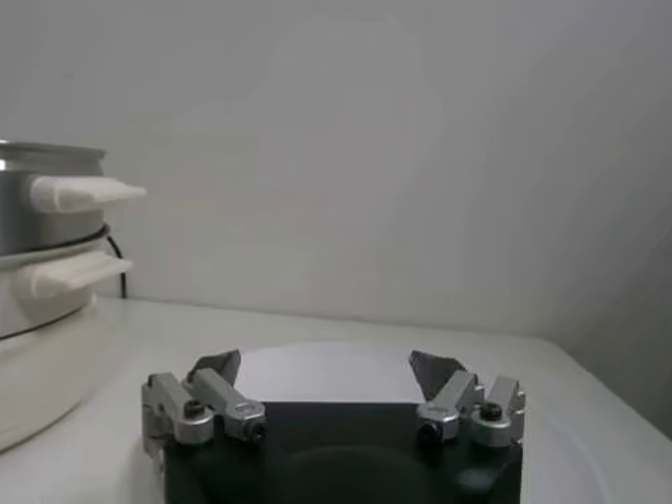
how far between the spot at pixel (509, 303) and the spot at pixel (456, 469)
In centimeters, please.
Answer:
About 57.0 cm
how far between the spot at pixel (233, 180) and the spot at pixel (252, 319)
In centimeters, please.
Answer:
About 20.1 cm
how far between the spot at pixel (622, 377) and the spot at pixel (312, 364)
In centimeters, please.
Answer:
About 49.5 cm
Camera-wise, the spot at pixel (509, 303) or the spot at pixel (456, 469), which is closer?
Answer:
The spot at pixel (456, 469)
